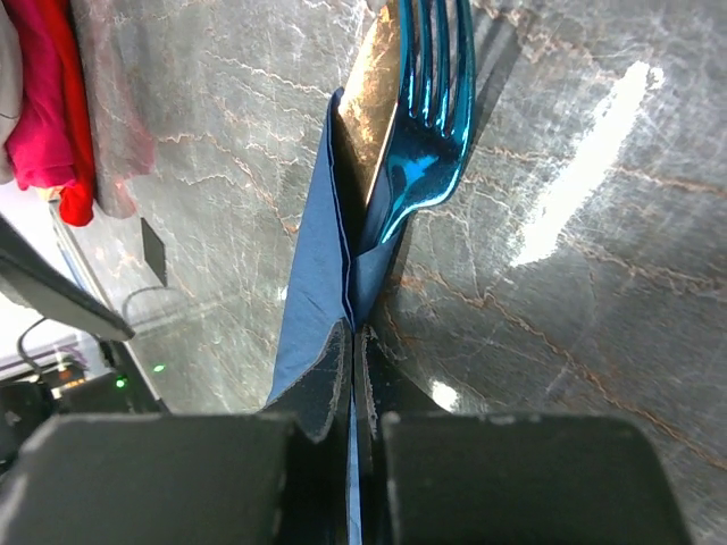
From the lens, the spot at pixel column 702, row 387 is about 82 millimeters away.
The z-distance from the camera to the spot at pixel column 424, row 49 is 101 millimeters.
Measured in 3D, the distance from the spot at pixel column 585, row 274 to the spot at pixel column 670, row 53 is 42 millimeters.
The spot at pixel column 429, row 191 appears at a camera distance of 113 millimeters.
The photo places the spot at pixel column 670, row 392 at a depth of 86 millimeters.
Relative to the camera, the spot at pixel column 585, row 274 is deeper than the spot at pixel column 670, row 53 by 20 millimeters.
Straight-line distance, the spot at pixel column 702, row 387 to the spot at pixel column 670, row 392: 6 millimeters.
